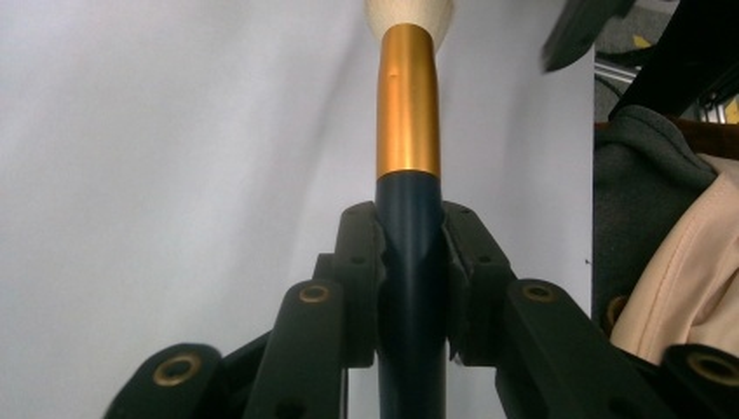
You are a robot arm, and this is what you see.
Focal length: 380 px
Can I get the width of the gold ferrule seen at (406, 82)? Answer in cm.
1.4 centimetres
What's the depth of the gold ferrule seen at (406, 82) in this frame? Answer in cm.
9.0 centimetres
